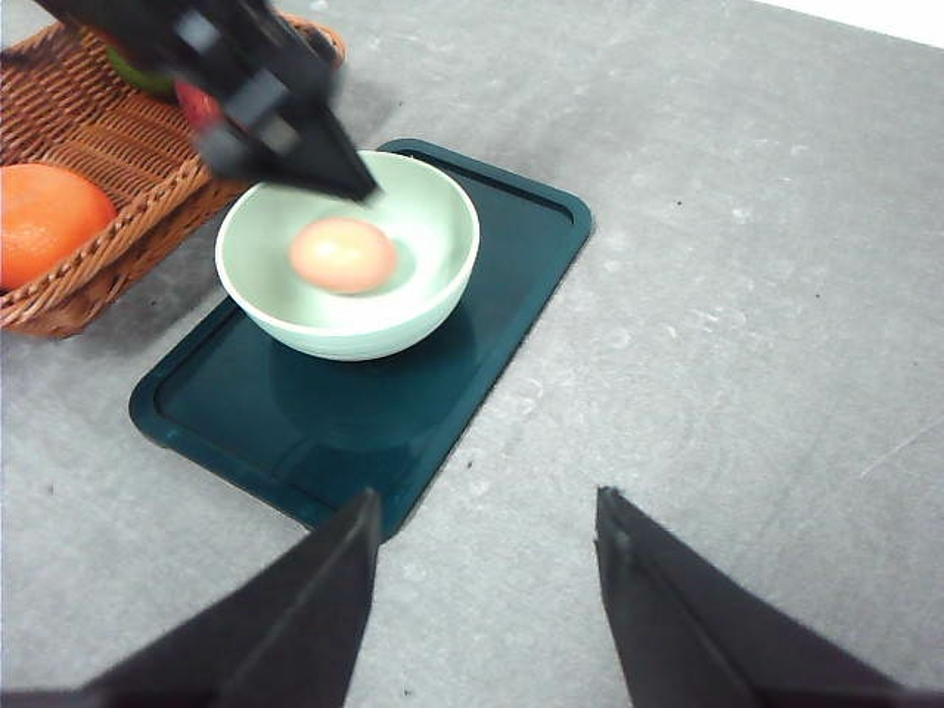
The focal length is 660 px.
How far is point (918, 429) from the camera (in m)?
0.354
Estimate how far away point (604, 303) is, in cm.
40.2
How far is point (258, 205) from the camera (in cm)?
36.1
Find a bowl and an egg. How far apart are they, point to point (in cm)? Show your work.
Bowl: at (418, 207), depth ≈ 38.4 cm
Egg: at (345, 257), depth ≈ 37.4 cm
Gap across the image ≈ 5.0 cm
Depth gap = 38.4 - 37.4 = 1.0 cm
Distance = sqrt(gap across the image^2 + depth gap^2) = sqrt(5.0^2 + 1.0^2) = 5.1 cm
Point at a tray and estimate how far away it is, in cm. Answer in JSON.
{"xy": [303, 431], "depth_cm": 34.6}
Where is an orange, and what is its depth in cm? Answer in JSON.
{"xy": [53, 210], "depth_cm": 35.4}
